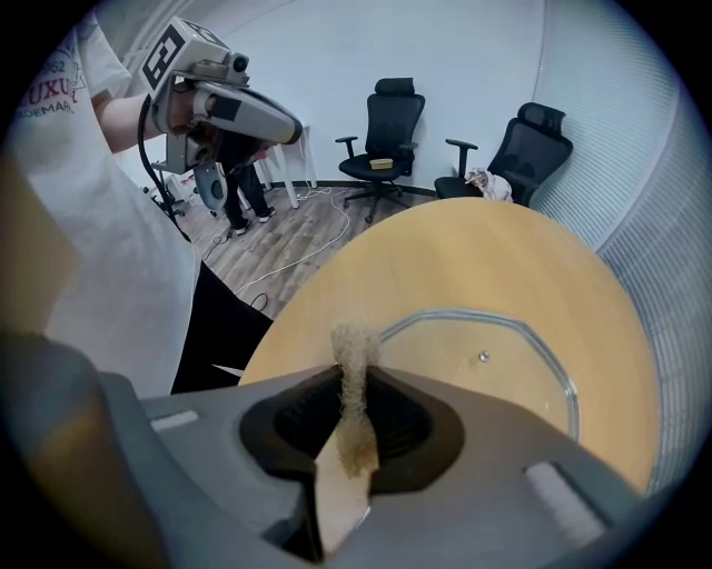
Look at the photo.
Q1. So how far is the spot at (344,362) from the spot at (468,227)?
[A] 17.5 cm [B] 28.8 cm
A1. B

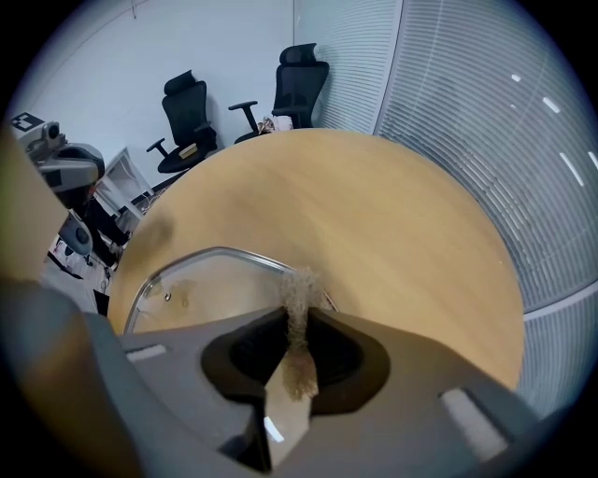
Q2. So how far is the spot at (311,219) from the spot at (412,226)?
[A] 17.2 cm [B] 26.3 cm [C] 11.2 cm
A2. A

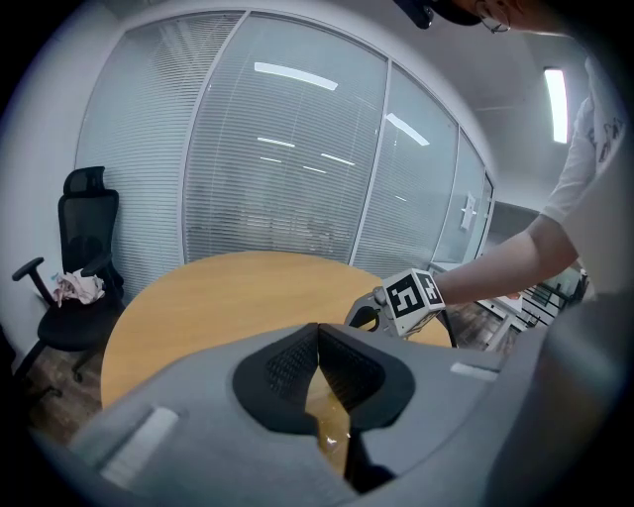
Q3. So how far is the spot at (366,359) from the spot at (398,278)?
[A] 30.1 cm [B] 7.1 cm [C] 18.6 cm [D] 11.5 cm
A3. C

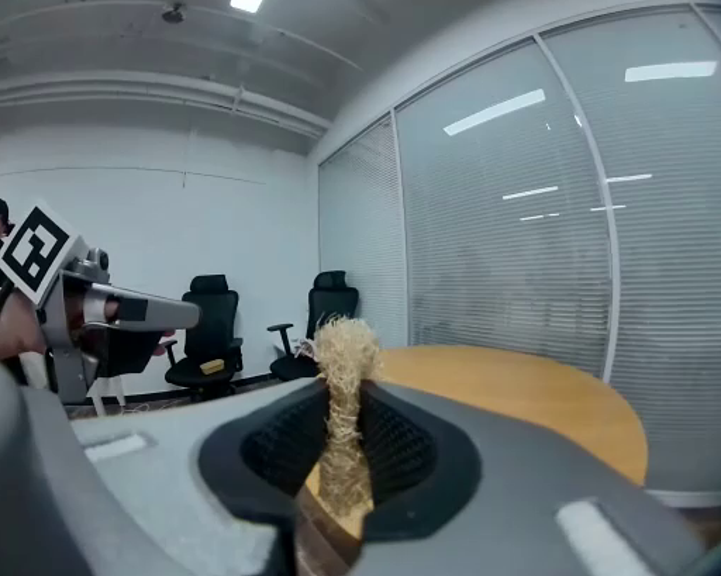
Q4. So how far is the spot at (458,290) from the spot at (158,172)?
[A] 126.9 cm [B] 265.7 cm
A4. B

